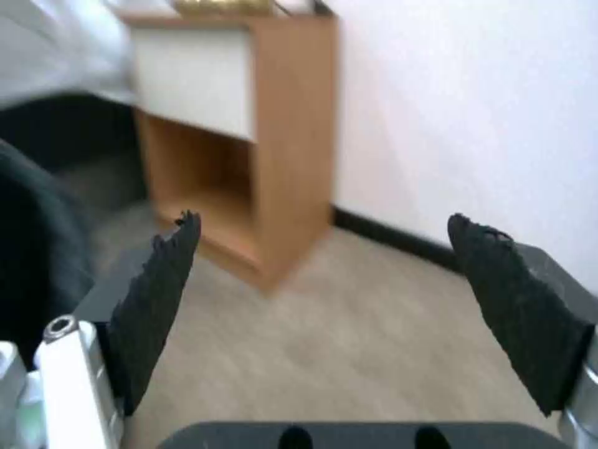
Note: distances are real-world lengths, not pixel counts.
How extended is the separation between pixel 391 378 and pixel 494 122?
43.3cm

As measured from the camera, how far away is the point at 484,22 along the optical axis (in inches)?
22.19

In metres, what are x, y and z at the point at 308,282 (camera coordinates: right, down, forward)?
(0.018, 0.101, 0.709)

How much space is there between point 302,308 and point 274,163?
0.781 feet

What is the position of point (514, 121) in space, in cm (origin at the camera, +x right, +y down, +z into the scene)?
(41.9, -15.2, 58.9)

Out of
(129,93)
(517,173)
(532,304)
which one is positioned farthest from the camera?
(129,93)

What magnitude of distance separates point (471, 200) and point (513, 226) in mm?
91

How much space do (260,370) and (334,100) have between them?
0.52 meters

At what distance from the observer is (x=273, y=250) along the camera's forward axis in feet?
2.24

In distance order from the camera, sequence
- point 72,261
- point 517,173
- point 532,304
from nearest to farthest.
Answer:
1. point 532,304
2. point 72,261
3. point 517,173

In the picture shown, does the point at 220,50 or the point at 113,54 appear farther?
the point at 113,54

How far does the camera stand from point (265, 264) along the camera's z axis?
26.36 inches

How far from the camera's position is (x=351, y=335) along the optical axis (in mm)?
593

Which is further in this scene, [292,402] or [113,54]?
[113,54]

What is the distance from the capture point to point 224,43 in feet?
1.70

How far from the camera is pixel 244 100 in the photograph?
1.772 ft

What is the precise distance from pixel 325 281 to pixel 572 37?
56.0 cm

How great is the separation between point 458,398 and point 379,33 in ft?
1.86

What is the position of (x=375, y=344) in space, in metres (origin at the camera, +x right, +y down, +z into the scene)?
(0.143, 0.170, 0.574)

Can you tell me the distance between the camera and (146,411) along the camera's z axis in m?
0.48

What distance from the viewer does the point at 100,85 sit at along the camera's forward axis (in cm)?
71.1

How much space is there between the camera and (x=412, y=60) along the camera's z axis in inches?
25.72

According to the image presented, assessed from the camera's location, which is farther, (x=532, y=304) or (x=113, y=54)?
(x=113, y=54)
